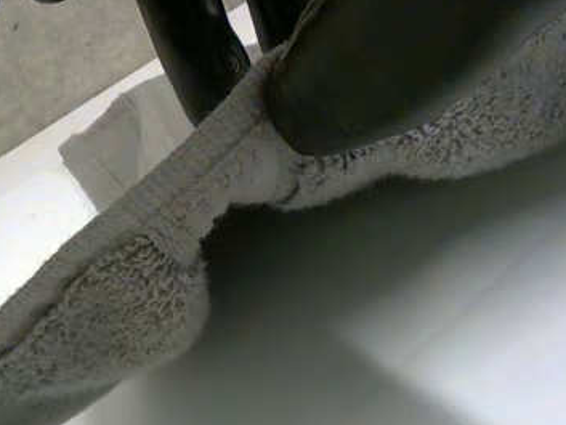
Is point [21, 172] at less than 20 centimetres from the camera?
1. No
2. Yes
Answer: 1
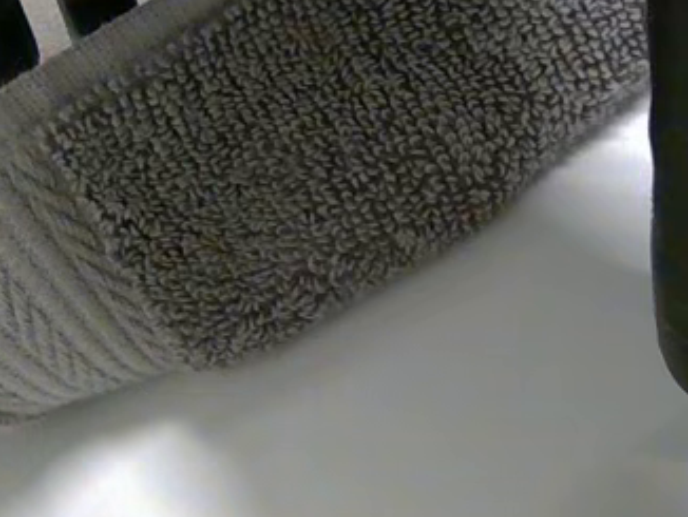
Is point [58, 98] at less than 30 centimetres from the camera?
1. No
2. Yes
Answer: 2
